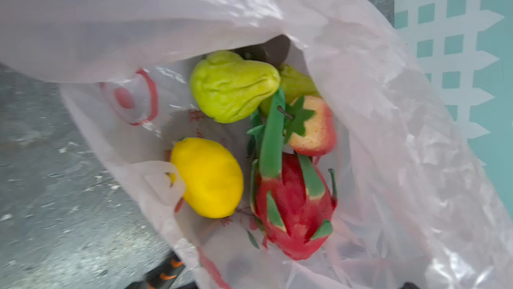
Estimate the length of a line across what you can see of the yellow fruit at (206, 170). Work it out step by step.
Actual span ≈ 7.6 cm
Edges: (195, 138), (224, 217)
Apparent span = √((224 − 195)² + (217 − 138)²) = 84 px
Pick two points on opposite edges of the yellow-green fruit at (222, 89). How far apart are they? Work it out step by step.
Actual span ≈ 6.6 cm
Edges: (201, 110), (254, 61)
Apparent span = √((254 − 201)² + (110 − 61)²) = 72 px
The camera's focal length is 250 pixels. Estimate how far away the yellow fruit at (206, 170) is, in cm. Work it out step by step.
Depth = focal length × actual span / apparent span = 250 × 7.6 / 84 = 22.6 cm
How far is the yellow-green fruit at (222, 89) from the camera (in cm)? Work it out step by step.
Depth = focal length × actual span / apparent span = 250 × 6.6 / 72 = 22.9 cm
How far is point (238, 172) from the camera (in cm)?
24.9
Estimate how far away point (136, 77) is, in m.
0.225
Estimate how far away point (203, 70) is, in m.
0.229
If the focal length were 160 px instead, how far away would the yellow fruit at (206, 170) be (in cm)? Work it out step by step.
Depth = focal length × actual span / apparent span = 160 × 7.6 / 84 = 14.5 cm
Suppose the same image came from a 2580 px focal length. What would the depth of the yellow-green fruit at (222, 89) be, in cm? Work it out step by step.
Depth = focal length × actual span / apparent span = 2580 × 6.6 / 72 = 236.5 cm
